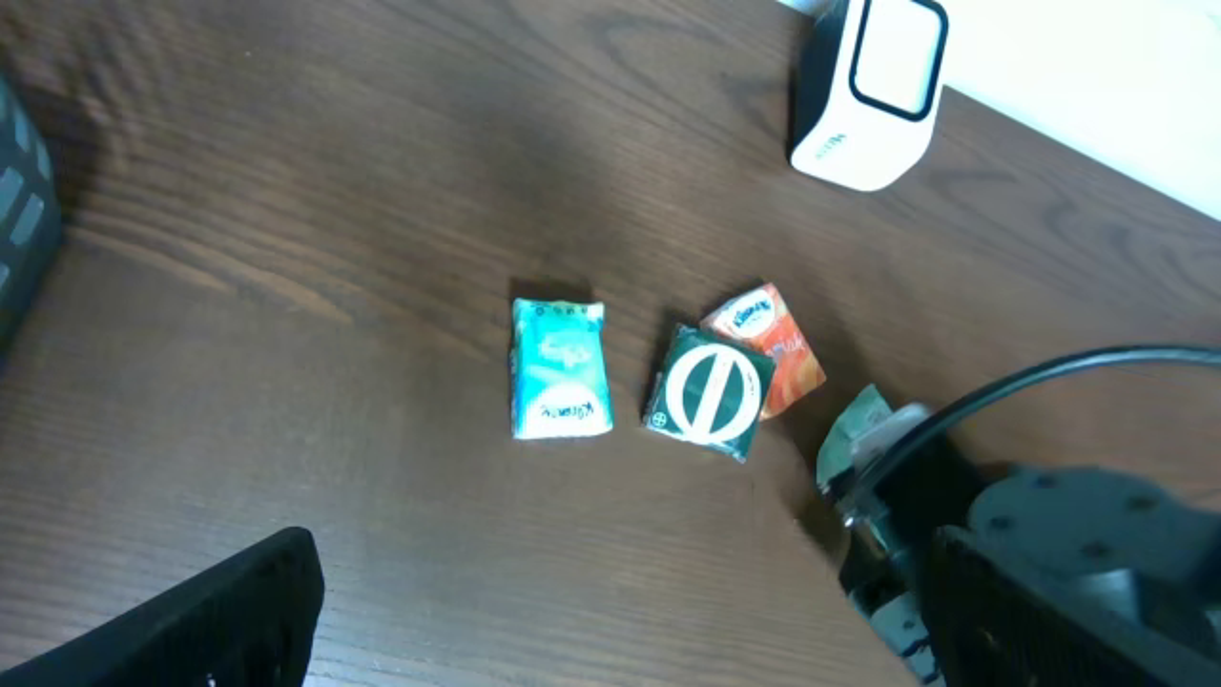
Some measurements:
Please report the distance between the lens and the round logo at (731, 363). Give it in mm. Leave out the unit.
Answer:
360
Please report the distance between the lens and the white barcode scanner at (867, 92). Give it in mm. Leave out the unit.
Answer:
415
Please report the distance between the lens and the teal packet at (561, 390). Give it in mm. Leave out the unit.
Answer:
330
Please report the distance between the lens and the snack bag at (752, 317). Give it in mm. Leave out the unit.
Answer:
390
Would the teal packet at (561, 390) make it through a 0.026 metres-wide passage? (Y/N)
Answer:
N
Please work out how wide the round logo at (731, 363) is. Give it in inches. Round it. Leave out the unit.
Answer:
2
